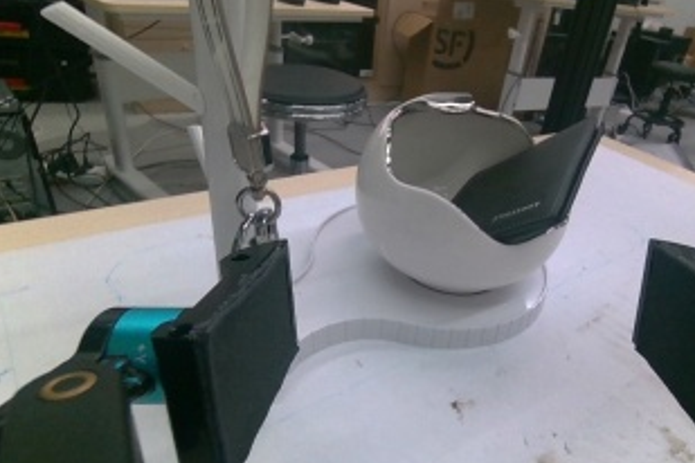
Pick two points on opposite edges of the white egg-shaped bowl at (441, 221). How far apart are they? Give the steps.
Real size ≈ 12.0 cm
Edge pixels: (418, 99), (483, 289)
Apparent size = √((483 − 418)² + (289 − 99)²) = 201 px
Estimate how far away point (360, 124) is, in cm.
252.6
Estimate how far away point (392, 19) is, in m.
2.65
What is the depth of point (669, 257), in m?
0.10
